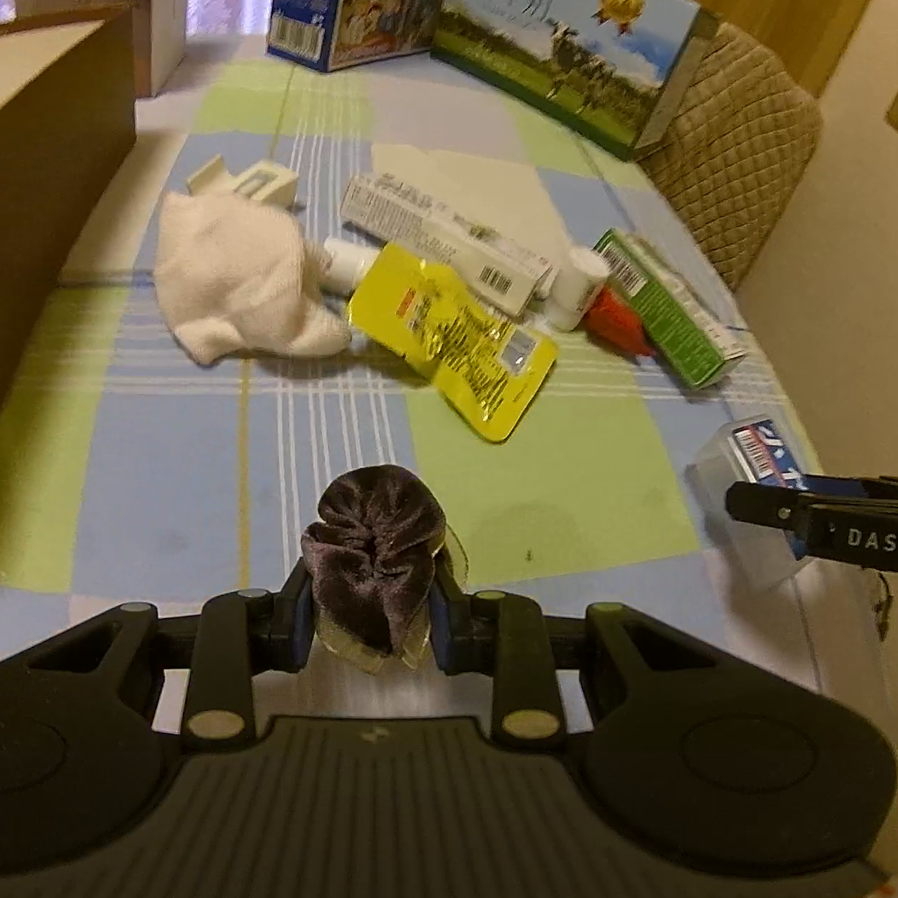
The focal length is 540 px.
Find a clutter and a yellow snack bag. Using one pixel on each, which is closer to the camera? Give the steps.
Clutter: at (235, 274), depth ≈ 22.2 cm
Yellow snack bag: at (490, 366), depth ≈ 26.6 cm
Comparison: 22.2 < 26.6
Closer to the camera: clutter
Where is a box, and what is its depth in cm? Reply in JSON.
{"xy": [326, 27], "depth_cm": 40.7}
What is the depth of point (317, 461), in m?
0.231
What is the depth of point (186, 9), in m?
0.391
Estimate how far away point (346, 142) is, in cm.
37.8
